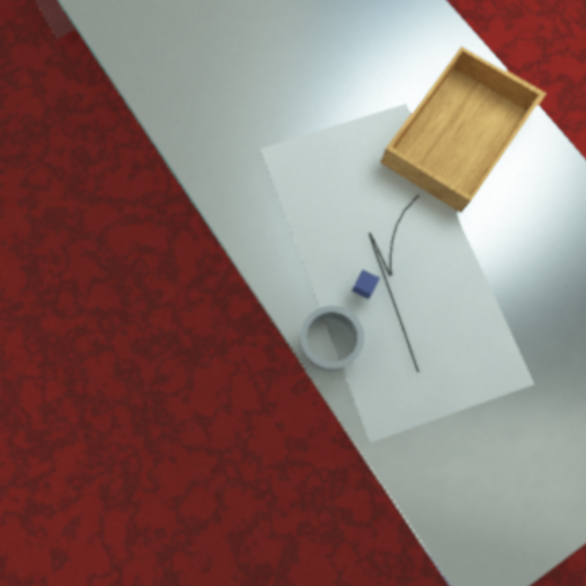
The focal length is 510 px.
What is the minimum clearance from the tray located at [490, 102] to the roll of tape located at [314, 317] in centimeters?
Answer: 26.0 cm
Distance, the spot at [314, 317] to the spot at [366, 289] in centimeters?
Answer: 9.8 cm
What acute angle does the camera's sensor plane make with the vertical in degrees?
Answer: 75 degrees
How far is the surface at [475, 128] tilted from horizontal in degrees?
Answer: 0 degrees
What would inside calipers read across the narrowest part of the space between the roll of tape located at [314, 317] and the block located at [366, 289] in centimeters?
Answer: 4.3 cm
